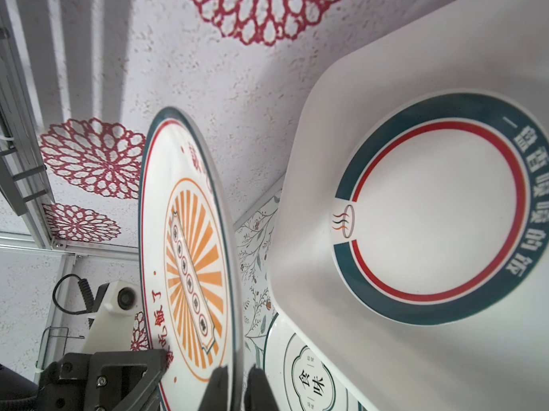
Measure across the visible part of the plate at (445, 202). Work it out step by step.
Actual span ≈ 17.3 cm
Opposite edges: (397, 111), (491, 304)
Span in pixels = √((491 - 397)² + (304 - 111)²) = 215 px
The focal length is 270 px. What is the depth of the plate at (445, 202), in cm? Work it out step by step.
Distance from the camera = focal length × actual span / span in pixels = 270 × 17.3 / 215 = 21.7 cm
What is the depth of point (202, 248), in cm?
14.7
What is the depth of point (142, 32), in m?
0.28
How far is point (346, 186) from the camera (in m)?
0.30
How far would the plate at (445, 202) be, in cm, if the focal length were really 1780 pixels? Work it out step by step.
Distance from the camera = focal length × actual span / span in pixels = 1780 × 17.3 / 215 = 143.2 cm
